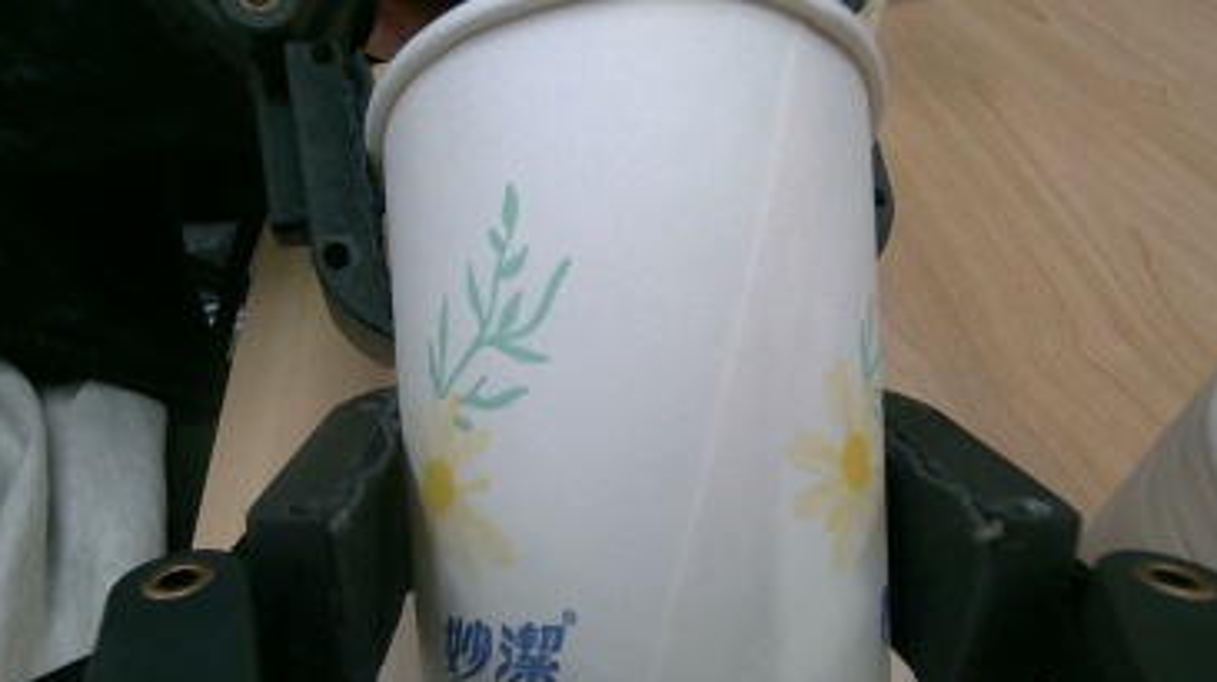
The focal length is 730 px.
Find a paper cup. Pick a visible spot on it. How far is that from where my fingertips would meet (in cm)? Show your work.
Where the fingertips would meet: at (624, 441), depth ≈ 11.2 cm
Paper cup: at (620, 144), depth ≈ 7.2 cm
Ahead = object depth - fingertip depth = 7.2 - 11.2 = -4.0 cm
Right of the fingertips ≈ -0.4 cm
Down from the fingertips ≈ -3.2 cm
Distance = √(ahead² + right² + down²) = √((-4.0)² + (-0.4)² + (-3.2)²) = 5.1 cm
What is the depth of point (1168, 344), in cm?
22.9
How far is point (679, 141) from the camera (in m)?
0.07
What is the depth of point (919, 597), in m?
0.08
